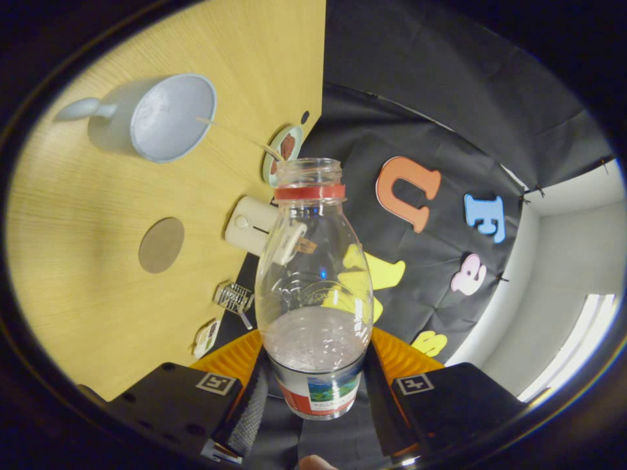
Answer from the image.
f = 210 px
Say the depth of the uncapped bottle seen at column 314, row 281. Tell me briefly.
The uncapped bottle seen at column 314, row 281 appears at a camera distance of 9 centimeters.

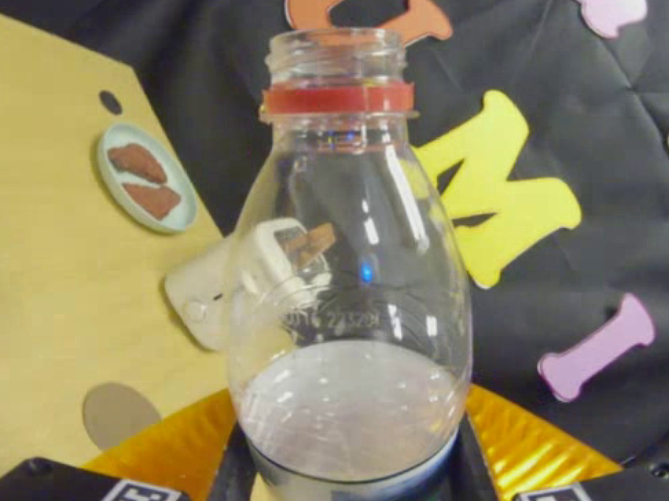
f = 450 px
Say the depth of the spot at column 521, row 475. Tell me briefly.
The spot at column 521, row 475 appears at a camera distance of 9 centimeters.

